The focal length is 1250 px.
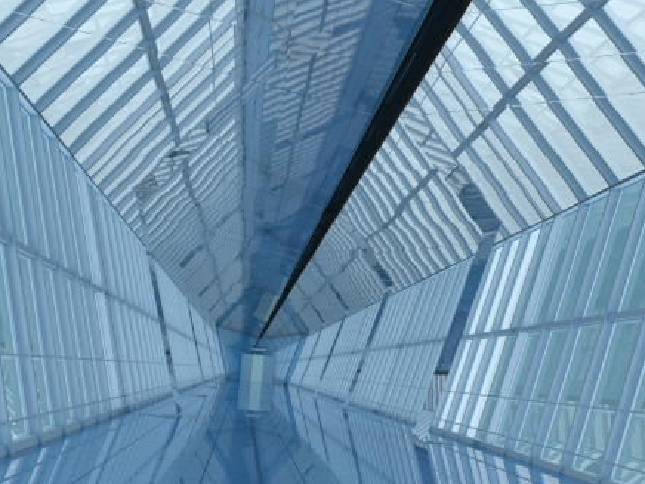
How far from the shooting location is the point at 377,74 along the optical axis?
11.1 m

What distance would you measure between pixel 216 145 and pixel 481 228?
1066cm

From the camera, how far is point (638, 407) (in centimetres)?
3137

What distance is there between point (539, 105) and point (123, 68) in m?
4.59

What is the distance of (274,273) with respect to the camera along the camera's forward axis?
120ft

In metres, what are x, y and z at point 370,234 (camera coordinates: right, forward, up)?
(0.94, 25.39, 0.20)

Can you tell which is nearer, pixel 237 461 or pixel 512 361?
pixel 237 461

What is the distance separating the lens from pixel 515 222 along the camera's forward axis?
2618 centimetres

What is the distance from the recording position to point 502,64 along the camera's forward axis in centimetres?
1078

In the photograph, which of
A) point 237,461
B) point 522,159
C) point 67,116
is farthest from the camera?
point 67,116

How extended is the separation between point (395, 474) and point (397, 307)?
2947cm

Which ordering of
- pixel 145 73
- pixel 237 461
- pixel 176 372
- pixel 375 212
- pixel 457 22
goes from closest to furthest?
pixel 457 22 → pixel 145 73 → pixel 237 461 → pixel 375 212 → pixel 176 372

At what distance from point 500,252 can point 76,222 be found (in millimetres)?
8612

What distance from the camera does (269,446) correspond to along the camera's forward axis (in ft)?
62.0

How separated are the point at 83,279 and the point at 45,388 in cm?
426

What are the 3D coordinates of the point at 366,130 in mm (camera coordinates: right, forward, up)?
(497, 14350, 1260)

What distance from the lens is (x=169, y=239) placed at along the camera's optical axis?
35.4m

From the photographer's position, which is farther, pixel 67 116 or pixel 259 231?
pixel 259 231

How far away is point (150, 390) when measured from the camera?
25425 mm

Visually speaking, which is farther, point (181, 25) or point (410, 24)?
point (181, 25)

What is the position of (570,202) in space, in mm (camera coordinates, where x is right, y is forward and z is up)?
(4486, 23389, 777)

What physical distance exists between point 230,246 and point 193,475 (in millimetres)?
19685

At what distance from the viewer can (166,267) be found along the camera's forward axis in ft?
147
